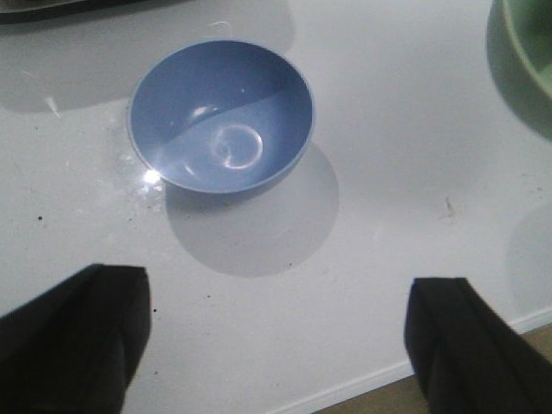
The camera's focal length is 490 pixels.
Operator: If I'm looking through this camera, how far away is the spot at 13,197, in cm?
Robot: 39
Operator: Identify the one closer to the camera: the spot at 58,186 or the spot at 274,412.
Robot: spot at 274,412
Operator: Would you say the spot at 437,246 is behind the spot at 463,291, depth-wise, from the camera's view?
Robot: Yep.
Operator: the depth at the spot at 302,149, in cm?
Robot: 34
